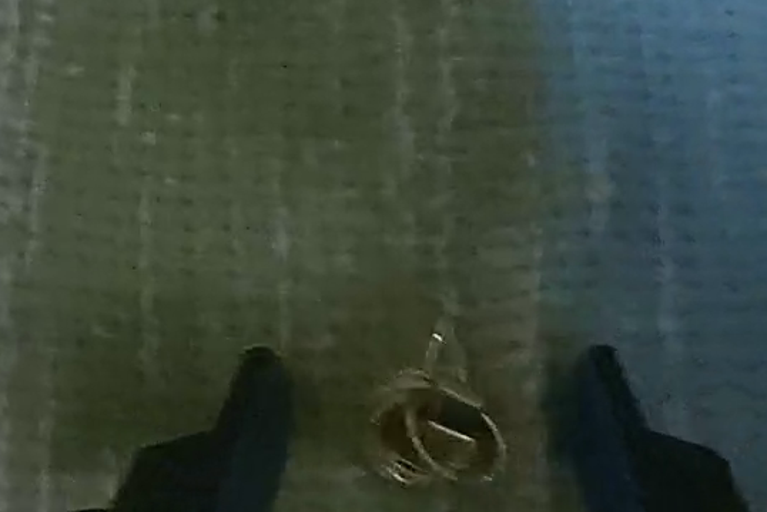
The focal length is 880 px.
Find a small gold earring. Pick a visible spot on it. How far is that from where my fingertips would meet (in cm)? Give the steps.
Where the fingertips would meet: at (425, 390), depth: about 13.1 cm
Small gold earring: at (431, 428), depth: about 12.0 cm
Ahead = object depth - fingertip depth = 12.0 - 13.1 = -1.1 cm
Right of the fingertips: about 0.1 cm
Down from the fingertips: about 0.3 cm
Total distance = sqrt(ahead^2 + right^2 + down^2) = sqrt((-1.1)^2 + 0.1^2 + 0.3^2) = 1.1 cm
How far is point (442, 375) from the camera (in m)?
0.122
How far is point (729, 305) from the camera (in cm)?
12.9
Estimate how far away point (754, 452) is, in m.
0.123
